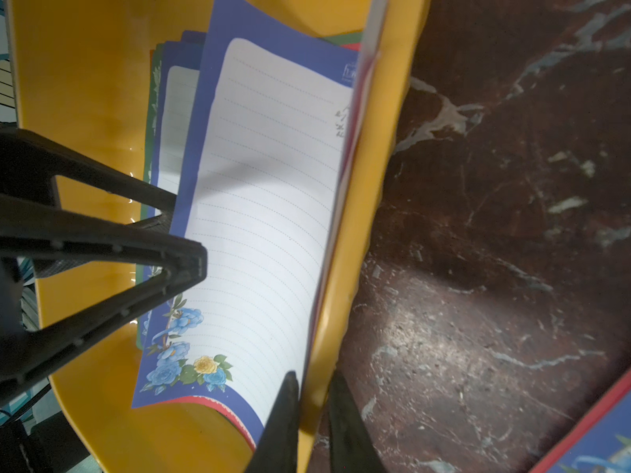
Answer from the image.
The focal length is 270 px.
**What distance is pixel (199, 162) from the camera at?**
The distance from the camera to pixel (199, 162) is 15.4 centimeters.

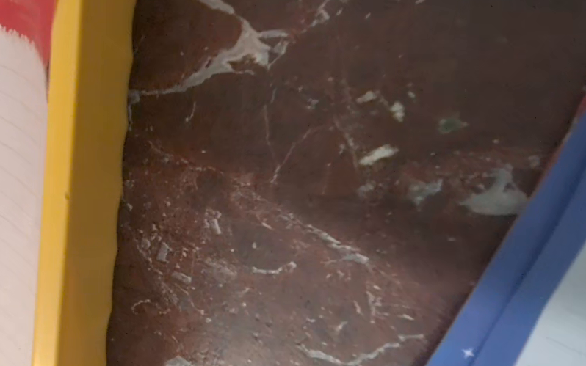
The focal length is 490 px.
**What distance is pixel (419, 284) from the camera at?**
The distance from the camera to pixel (419, 284) is 17.9 centimeters.

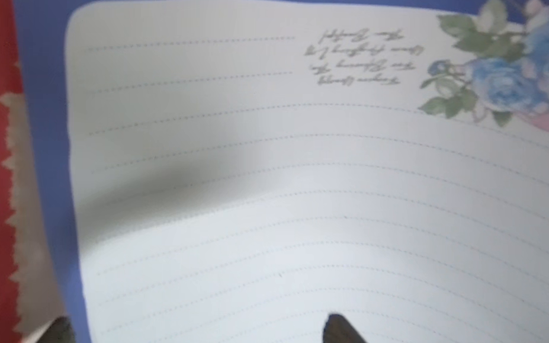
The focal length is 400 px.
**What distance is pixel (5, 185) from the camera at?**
The distance from the camera to pixel (5, 185) is 7.8 centimeters.

